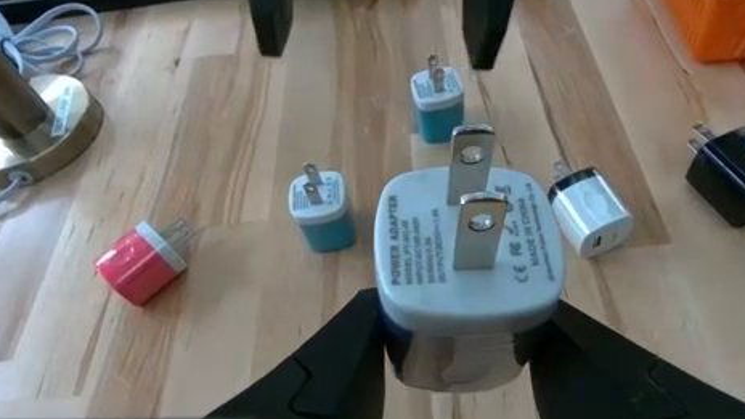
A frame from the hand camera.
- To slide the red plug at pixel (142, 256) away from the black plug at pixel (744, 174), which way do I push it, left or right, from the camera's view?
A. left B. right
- A
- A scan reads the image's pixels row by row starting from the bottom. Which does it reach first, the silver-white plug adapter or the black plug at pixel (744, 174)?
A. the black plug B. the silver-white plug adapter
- B
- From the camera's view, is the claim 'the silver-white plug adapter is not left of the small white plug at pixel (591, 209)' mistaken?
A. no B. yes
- B
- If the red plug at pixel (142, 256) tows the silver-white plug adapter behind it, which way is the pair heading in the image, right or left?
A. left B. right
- A
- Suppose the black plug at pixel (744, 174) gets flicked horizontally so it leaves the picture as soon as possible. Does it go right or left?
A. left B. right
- B
